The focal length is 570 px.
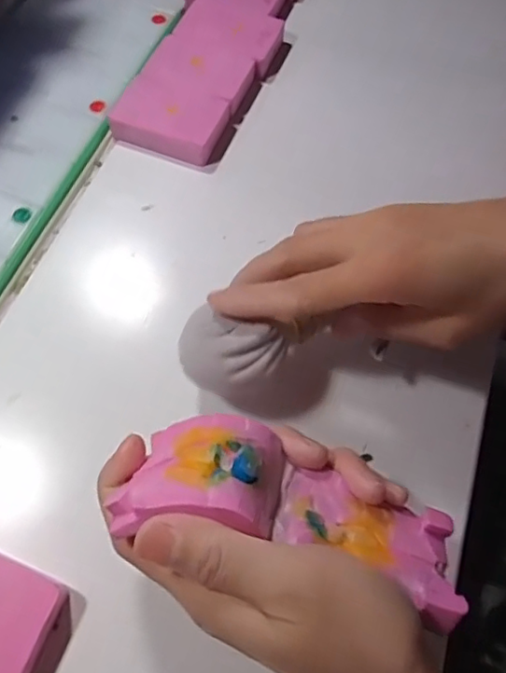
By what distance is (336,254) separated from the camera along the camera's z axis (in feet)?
0.785

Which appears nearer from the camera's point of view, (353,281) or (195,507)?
(195,507)

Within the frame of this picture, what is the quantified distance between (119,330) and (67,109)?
0.457 m

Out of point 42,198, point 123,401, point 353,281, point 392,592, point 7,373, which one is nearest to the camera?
point 392,592

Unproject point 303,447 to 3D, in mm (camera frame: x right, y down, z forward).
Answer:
(20, 43, 235)

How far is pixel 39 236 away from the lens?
0.326 metres

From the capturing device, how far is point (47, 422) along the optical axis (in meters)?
0.741

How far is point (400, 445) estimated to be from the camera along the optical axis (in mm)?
292

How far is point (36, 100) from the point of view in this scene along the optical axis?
35.9 cm

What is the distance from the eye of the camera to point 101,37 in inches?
15.21

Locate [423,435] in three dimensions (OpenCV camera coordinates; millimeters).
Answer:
(83, 47, 295)

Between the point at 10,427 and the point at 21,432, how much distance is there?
15 mm

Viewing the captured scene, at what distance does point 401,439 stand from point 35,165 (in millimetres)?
265

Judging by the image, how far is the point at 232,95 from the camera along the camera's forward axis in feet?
1.162

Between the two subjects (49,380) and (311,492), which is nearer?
(311,492)

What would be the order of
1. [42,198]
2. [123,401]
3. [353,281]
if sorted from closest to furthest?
[353,281], [42,198], [123,401]

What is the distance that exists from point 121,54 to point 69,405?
499 mm

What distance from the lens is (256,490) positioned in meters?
0.212

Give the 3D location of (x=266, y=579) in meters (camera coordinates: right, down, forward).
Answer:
(0.004, 0.074, 0.189)

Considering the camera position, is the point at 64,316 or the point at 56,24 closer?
the point at 56,24

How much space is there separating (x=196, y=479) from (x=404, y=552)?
0.086 meters

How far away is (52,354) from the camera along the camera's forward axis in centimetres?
74.5

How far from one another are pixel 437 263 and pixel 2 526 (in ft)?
2.081
